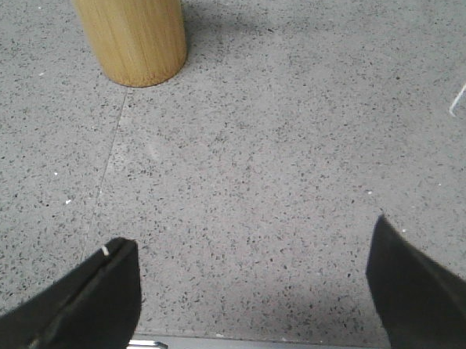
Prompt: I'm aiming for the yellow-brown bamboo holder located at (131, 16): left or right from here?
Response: left

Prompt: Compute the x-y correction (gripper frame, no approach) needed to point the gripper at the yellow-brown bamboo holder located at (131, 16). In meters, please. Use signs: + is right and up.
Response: -0.085, 0.067

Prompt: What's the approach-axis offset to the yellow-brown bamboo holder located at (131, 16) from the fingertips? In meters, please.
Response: 0.196

